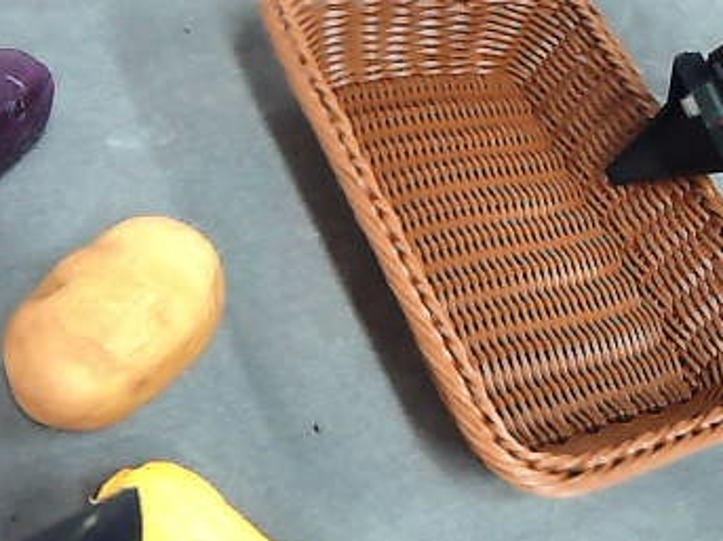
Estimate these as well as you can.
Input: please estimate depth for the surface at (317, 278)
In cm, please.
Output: 45.5 cm
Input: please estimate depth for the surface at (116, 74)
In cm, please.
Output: 49.8 cm
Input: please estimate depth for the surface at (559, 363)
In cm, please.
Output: 44.8 cm
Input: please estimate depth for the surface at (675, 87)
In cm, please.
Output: 45.6 cm
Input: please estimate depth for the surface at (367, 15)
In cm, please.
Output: 50.9 cm
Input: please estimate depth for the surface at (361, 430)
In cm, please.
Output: 41.3 cm
